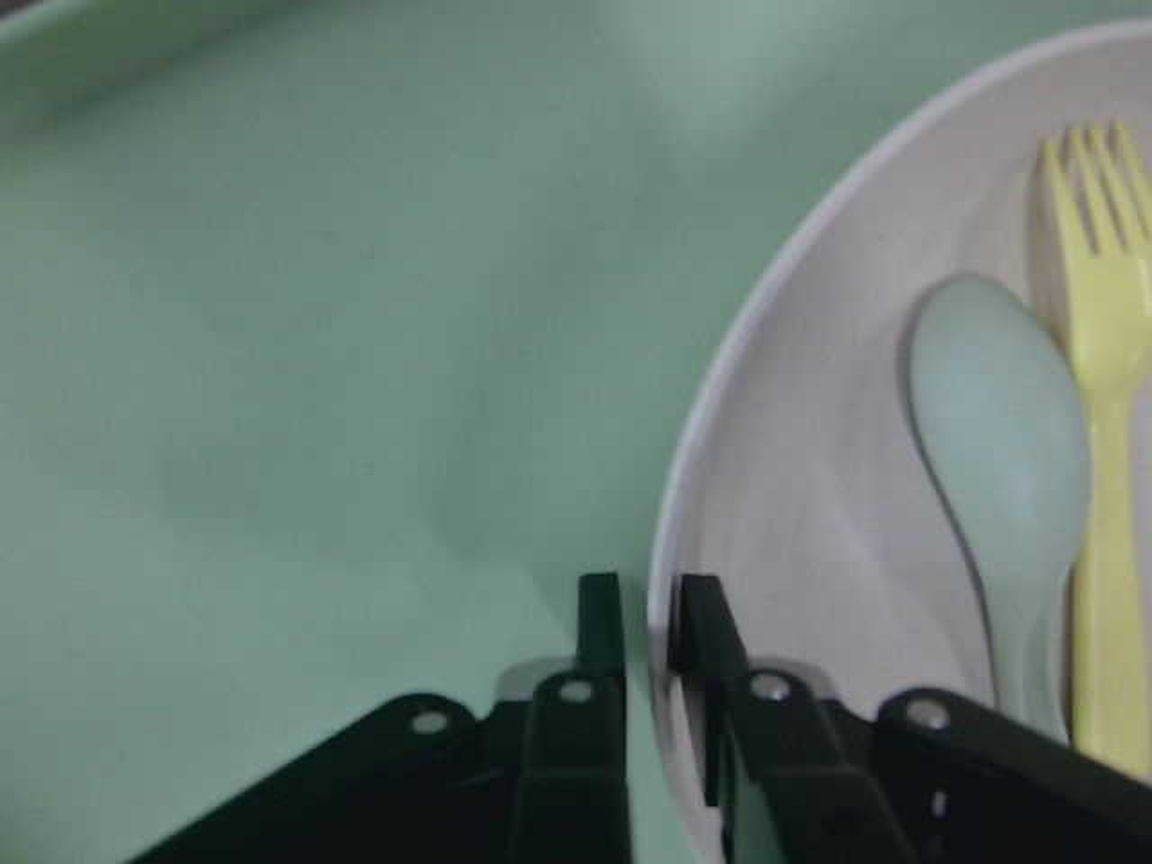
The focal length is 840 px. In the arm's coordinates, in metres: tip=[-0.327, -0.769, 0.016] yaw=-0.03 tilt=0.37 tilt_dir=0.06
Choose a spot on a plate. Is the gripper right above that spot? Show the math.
Plate: pixel (801, 499)
Spot straight below the gripper: (651, 633)
Offset right in the picture ≈ 0.036 m
Offset up in the picture ≈ 0.020 m
Picture right, in the arm's axes = (cos(yaw), sin(yaw)) = (cos(-0.03), sin(-0.03)) = (1.000, -0.030)
Picture up, in the arm's axes = (-sin(yaw), cos(yaw)) = (0.030, 1.000)
Move = offset right × picture right + offset up × picture up = 0.036 × (1.000, -0.030) + 0.020 × (0.030, 1.000) = (0.037, 0.019) m
New position = tip + move = (-0.327, -0.769) + (0.037, 0.019) = (-0.290, -0.750) m
Distance to move = √(0.037² + 0.019²) = 0.042 m
Lined up (within 0.02 m)? 0.042 ≥ 0.02, so no
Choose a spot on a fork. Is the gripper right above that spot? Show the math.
Fork: pixel (1106, 224)
Spot straight below the gripper: (651, 633)
Offset right in the picture ≈ 0.096 m
Offset up in the picture ≈ 0.075 m
Picture right, in the arm's axes = (cos(yaw), sin(yaw)) = (cos(-0.03), sin(-0.03)) = (1.000, -0.030)
Picture up, in the arm's axes = (-sin(yaw), cos(yaw)) = (0.030, 1.000)
Move = offset right × picture right + offset up × picture up = 0.096 × (1.000, -0.030) + 0.075 × (0.030, 1.000) = (0.098, 0.072) m
New position = tip + move = (-0.327, -0.769) + (0.098, 0.072) = (-0.229, -0.697) m
Distance to move = √(0.098² + 0.072²) = 0.122 m
Lined up (within 0.02 m)? 0.122 ≥ 0.02, so no
